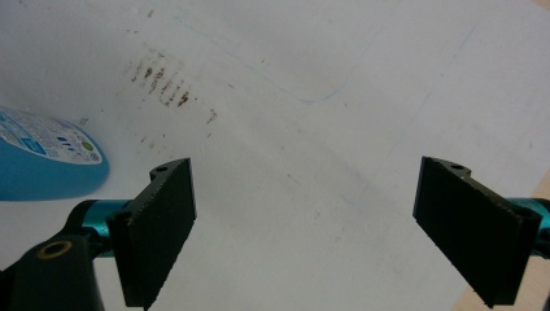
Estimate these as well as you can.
Less than 18 cm between the lens and the surface at (52, 226)? No.
What is the depth value of the surface at (379, 79) (centimetres)? Number only. 26.4
How much distance separates the camera from the surface at (337, 110) (centimetres)? Number only. 26.4
